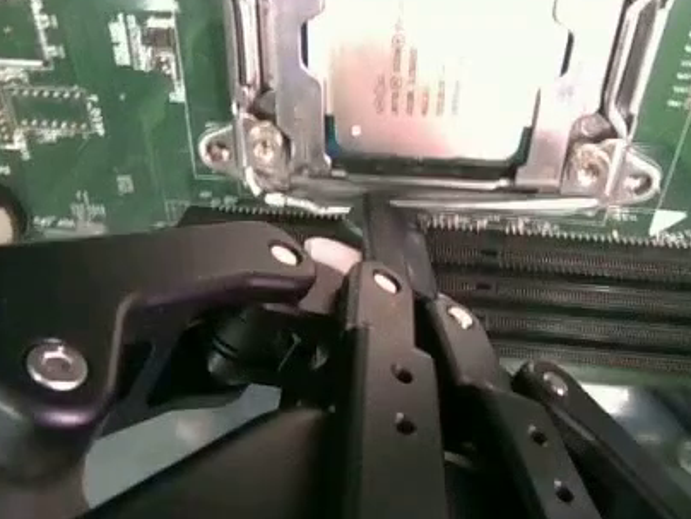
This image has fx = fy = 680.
**When you look at this picture and think about how far things are from the camera, which would you say is nearer, pixel column 267, row 482 or pixel column 0, row 74? Reply in plain English.**
Pixel column 267, row 482, I think.

**In this picture, how far from the camera is pixel column 537, row 194? Report lengths in inches. Reply in plain English.**
Roughly 6.0 in.

**When you look at this photo, can you tell me which of the two, pixel column 502, row 274 or pixel column 221, row 461, is positioned farther away from the camera that took it? Reply in plain English.**
Pixel column 502, row 274 is deeper.

**i need the depth for pixel column 522, row 65
Report lengths in inches. Reply in plain English.**
5.2 in, roughly.

**what depth is pixel column 325, row 53 at
Report lengths in inches. Reply in plain English.**
Estimated at 5.3 in.

